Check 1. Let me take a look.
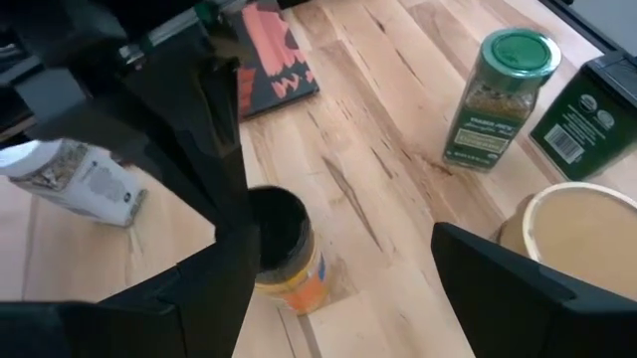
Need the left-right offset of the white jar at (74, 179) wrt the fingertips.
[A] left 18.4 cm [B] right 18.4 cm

[A]

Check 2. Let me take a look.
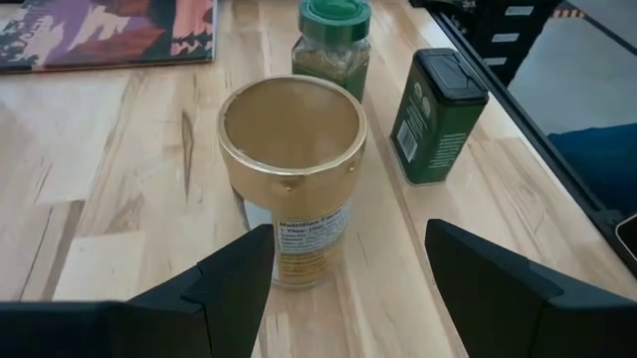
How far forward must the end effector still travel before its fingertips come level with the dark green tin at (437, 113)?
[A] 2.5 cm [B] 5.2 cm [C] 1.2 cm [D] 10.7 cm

[D]

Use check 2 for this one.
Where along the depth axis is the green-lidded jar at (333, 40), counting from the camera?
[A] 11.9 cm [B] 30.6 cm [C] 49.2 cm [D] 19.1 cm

[D]

